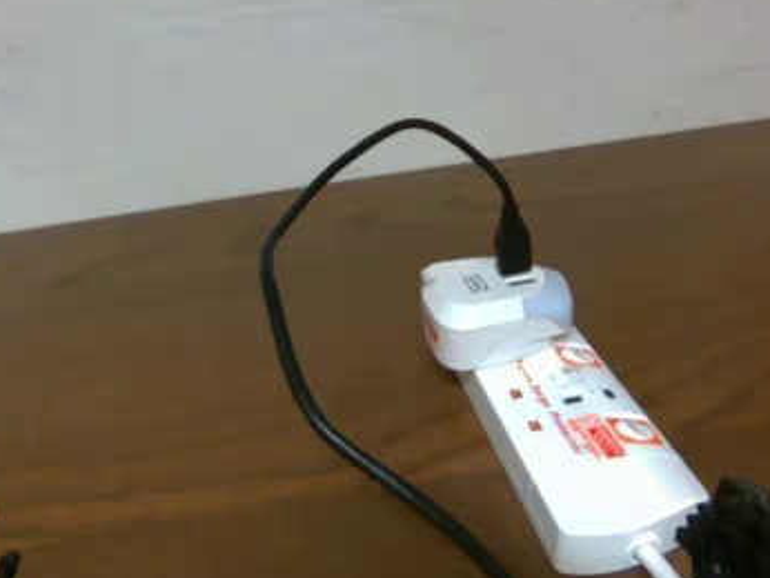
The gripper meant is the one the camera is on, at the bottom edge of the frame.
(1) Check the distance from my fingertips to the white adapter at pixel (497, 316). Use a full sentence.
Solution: The white adapter at pixel (497, 316) lies roughly 25.8cm from the fingertips.
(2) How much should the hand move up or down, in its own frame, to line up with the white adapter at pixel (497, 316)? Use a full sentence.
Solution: For the arm to point straight at the white adapter at pixel (497, 316), its up/down shift in the end effector's frame is 7.8cm down.
